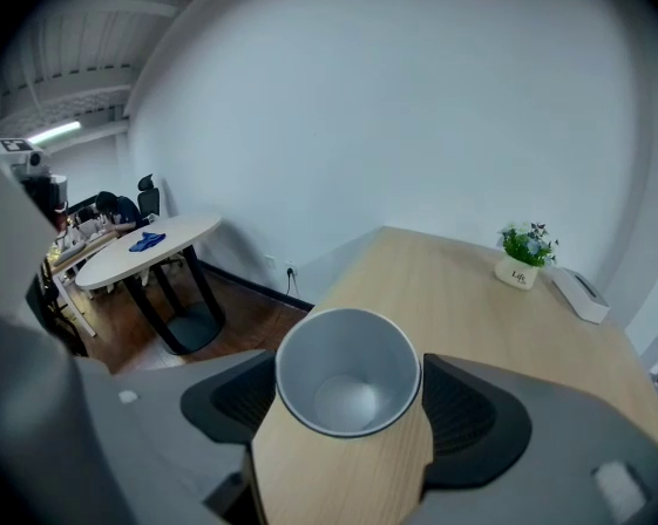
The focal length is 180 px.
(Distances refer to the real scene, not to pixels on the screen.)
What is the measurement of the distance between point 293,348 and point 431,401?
7.6cm

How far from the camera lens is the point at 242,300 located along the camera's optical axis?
1.48 metres

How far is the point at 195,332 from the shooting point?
1155 millimetres

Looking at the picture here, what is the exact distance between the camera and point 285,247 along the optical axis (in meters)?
1.12

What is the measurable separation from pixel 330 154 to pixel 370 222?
0.35 metres

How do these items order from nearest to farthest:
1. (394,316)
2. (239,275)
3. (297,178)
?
1. (394,316)
2. (297,178)
3. (239,275)

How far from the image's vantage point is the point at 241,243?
4.413 feet

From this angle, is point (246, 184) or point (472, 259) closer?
point (472, 259)

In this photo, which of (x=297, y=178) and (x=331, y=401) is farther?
(x=297, y=178)

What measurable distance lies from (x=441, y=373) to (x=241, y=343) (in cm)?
134.1

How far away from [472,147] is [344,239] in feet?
2.22

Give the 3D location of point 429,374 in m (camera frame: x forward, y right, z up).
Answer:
(0.068, 0.048, -0.054)

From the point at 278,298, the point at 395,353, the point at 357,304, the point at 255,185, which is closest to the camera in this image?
the point at 395,353

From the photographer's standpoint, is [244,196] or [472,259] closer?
[472,259]

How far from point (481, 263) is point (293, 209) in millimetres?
896

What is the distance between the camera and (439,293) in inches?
13.85

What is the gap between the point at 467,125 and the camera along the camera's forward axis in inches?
16.52

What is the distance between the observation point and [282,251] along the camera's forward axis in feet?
3.78

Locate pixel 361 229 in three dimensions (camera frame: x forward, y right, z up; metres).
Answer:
(0.816, 0.153, 0.159)

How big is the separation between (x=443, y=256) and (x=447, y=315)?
0.28 m

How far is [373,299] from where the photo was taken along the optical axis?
350 millimetres

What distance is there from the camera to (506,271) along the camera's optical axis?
13.84 inches

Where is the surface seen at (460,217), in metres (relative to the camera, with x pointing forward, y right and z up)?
(0.578, 0.510, 0.183)
